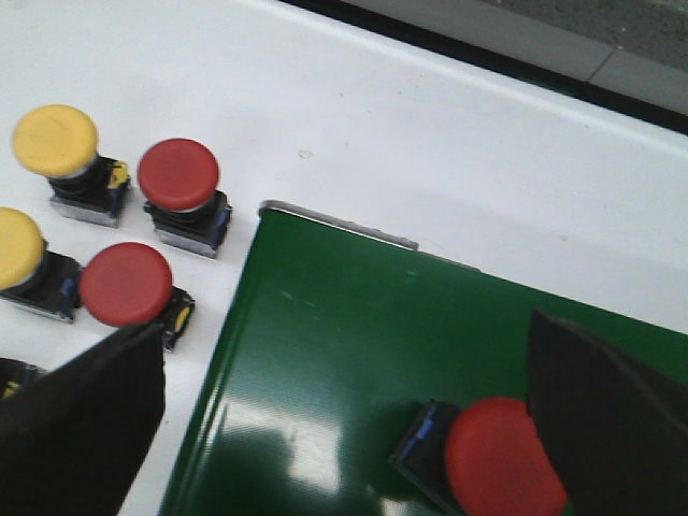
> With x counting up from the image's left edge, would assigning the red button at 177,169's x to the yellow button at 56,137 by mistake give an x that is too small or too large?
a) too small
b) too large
b)
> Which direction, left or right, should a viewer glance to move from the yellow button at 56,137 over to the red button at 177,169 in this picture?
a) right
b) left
a)
